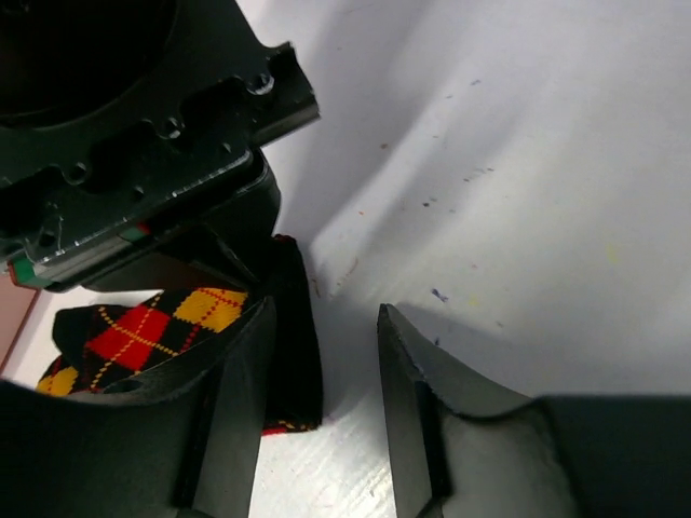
Compute the depth of the sock at pixel (162, 324) in camera coordinates.
[1] 20.4 centimeters
[2] 6.4 centimeters
[3] 11.4 centimeters
1
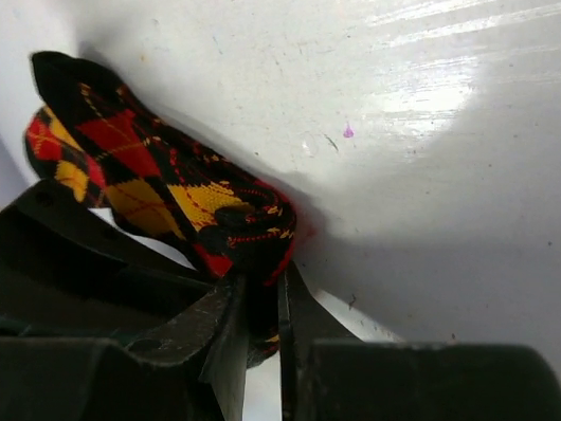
Compute the depth of the spot at (255, 178) in camera coordinates.
[1] 14.0 centimeters
[2] 25.8 centimeters
[3] 47.4 centimeters
1
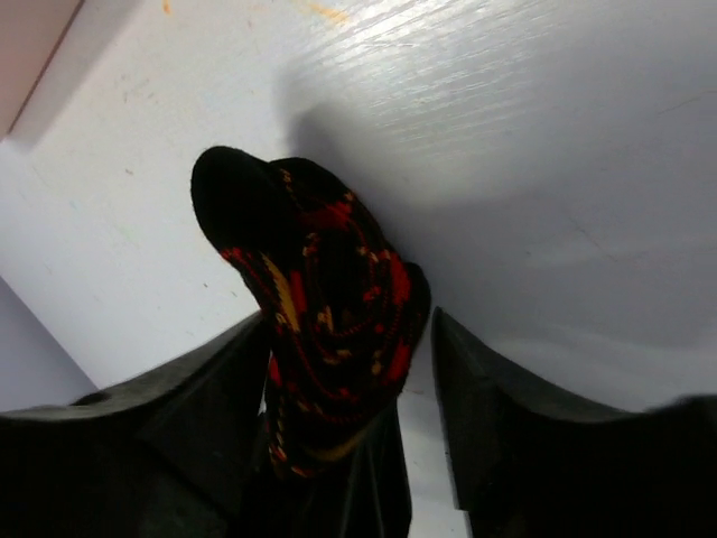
Compute the depth of the red-orange argyle sock at pixel (319, 270) in camera coordinates.
[1] 22.7 centimeters
[2] 38.9 centimeters
[3] 13.2 centimeters
3
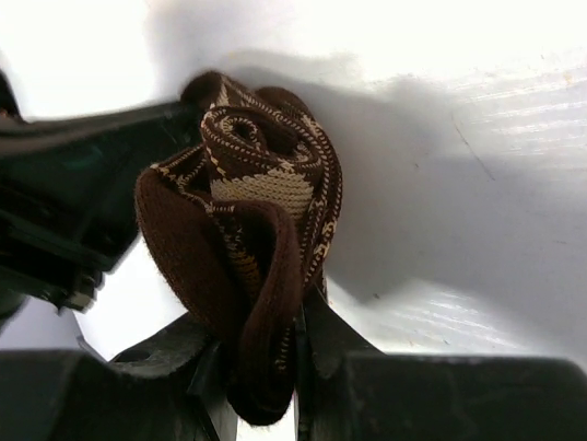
Compute the depth of the roll at pixel (255, 171) in camera coordinates.
[1] 16.6 centimeters
[2] 10.7 centimeters
2
